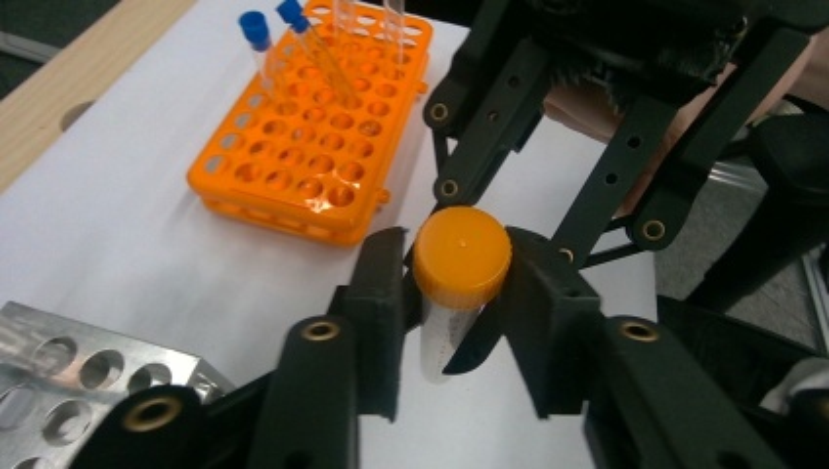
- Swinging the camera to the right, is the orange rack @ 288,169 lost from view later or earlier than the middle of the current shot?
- earlier
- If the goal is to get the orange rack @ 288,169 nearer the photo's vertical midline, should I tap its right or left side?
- left
